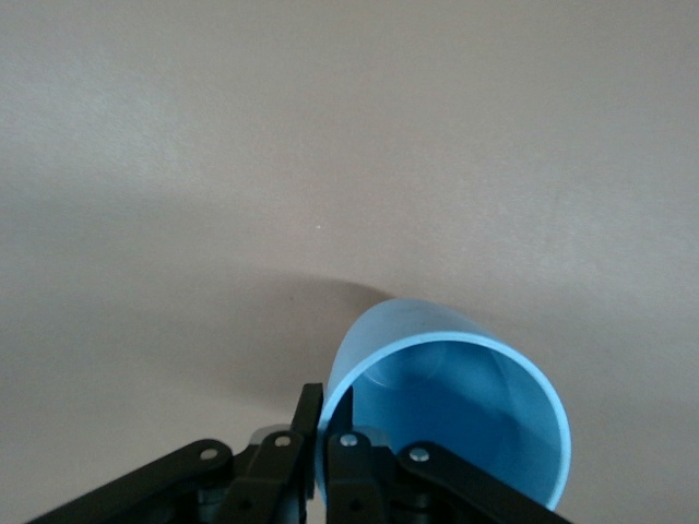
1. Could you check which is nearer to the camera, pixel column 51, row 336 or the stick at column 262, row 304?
This photo doesn't show any stick.
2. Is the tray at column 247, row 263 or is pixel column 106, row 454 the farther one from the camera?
I can't see the tray here.
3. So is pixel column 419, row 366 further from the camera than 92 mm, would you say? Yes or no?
yes
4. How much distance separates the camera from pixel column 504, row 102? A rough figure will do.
Measured from the camera, pixel column 504, row 102 is 229 mm away.
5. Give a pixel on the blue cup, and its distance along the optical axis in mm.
column 448, row 404, 195 mm
